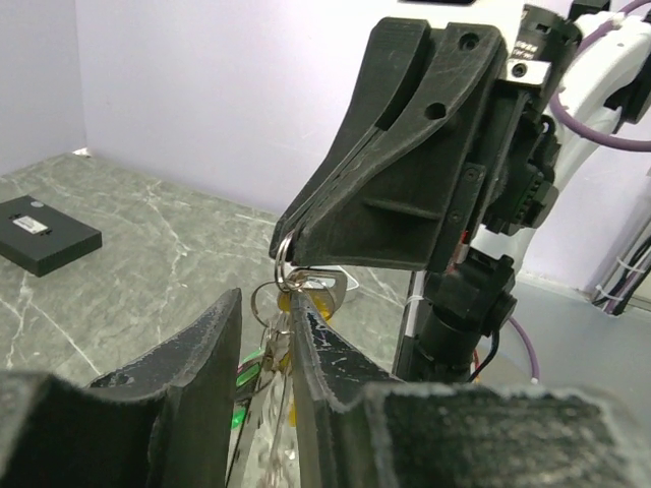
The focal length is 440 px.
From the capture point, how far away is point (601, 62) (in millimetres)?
378

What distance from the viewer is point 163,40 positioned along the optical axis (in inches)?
29.29

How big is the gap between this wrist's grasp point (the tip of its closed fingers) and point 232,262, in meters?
0.490

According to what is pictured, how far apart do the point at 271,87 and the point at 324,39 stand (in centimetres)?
11.9

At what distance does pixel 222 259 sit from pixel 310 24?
0.387 meters

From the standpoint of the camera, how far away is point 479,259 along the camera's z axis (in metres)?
0.454

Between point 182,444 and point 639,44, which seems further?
point 639,44

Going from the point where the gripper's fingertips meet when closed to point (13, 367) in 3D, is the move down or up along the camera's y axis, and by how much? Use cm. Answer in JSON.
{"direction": "down", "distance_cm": 10.2}

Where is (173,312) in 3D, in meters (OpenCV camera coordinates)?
(-0.182, 0.082, 0.511)

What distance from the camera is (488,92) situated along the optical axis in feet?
0.605

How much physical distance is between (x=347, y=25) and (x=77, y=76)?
53.2cm

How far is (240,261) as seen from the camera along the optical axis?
0.632 metres

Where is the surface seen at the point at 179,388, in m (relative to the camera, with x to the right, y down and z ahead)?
(-0.023, 0.023, 0.067)

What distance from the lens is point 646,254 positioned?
0.678 m

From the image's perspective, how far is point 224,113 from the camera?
778mm

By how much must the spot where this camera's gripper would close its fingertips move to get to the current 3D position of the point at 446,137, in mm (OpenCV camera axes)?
(69, -62, 36)

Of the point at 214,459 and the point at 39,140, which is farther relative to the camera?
the point at 39,140

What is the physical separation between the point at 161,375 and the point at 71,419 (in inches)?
1.56

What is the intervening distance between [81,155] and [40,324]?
1.757 feet

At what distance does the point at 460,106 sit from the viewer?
0.172 meters

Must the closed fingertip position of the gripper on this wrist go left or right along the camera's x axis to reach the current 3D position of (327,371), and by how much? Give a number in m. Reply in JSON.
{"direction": "right", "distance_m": 0.021}

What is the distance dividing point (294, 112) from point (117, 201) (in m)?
0.334

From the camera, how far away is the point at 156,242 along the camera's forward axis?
62.8cm

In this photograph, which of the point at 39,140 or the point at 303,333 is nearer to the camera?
the point at 303,333

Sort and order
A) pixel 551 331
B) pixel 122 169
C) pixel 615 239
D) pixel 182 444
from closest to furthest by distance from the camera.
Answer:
1. pixel 182 444
2. pixel 551 331
3. pixel 615 239
4. pixel 122 169

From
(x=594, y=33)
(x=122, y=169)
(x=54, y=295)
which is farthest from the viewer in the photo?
(x=122, y=169)

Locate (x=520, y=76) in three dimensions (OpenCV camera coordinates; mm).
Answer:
(80, -69, 188)
